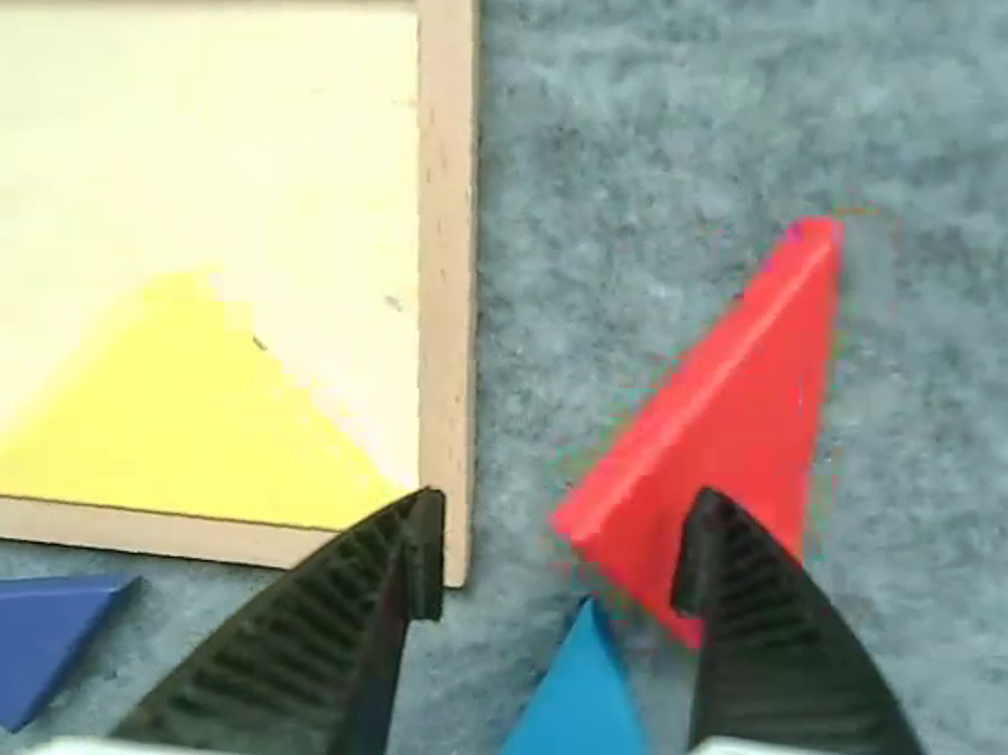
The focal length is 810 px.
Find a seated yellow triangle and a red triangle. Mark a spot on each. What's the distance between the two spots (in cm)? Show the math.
Seated yellow triangle: pixel (172, 414), depth ≈ 15.7 cm
Red triangle: pixel (730, 423), depth ≈ 13.2 cm
Difference in the image plane ≈ 10.1 cm
Depth difference = 15.7 − 13.2 = 2.5 cm
Distance = √(difference in the image plane² + depth difference²) = √(10.1² + 2.5²) = 10.4 cm
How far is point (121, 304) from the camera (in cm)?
16.1
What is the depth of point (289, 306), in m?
0.16
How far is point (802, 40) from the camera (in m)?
0.14
